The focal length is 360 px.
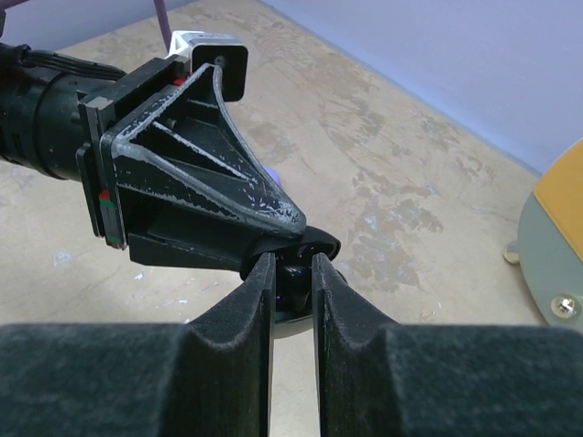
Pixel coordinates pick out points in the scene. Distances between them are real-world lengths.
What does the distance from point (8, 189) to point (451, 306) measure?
514 mm

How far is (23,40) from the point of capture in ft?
1.809

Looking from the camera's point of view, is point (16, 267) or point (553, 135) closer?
point (16, 267)

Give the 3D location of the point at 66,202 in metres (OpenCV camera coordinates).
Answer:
(-0.257, -0.018, 0.411)

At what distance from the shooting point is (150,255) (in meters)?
0.172

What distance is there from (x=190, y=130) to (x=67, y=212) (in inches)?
11.95

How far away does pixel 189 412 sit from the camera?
0.039 m

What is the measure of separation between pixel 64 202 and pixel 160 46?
1.052ft

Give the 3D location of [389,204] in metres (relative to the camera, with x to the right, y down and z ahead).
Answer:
(0.122, -0.017, 0.448)

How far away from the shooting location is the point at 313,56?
2.009 ft

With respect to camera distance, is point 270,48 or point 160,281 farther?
point 270,48

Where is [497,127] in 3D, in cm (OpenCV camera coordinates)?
(31.0, -13.7, 53.4)

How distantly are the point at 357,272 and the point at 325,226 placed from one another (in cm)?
6.6

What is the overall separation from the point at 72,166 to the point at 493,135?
562 mm

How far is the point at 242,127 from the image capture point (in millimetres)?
501

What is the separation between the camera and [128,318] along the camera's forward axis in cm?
34.6

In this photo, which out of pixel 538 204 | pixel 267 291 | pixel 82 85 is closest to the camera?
pixel 267 291

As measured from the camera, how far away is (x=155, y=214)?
17.3cm

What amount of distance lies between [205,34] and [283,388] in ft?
0.963

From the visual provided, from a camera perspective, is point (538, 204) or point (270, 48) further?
point (270, 48)

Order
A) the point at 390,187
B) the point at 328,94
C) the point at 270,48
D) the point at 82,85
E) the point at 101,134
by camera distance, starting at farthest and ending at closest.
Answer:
the point at 270,48, the point at 328,94, the point at 390,187, the point at 82,85, the point at 101,134

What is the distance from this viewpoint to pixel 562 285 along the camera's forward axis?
332 mm

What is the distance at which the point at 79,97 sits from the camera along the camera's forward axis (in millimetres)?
168
